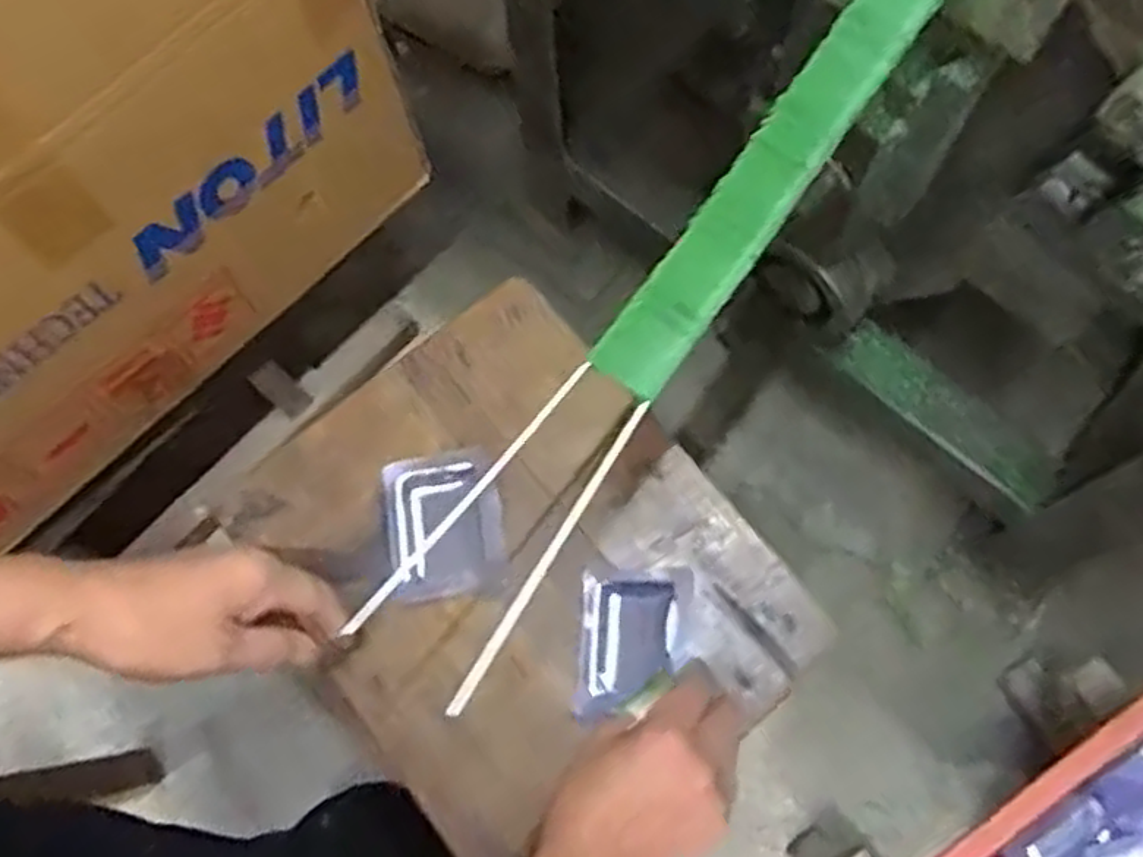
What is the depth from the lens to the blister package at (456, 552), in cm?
55.1
